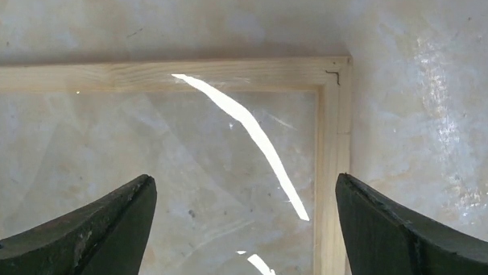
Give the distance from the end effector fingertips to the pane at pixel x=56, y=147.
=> ~7.3 in
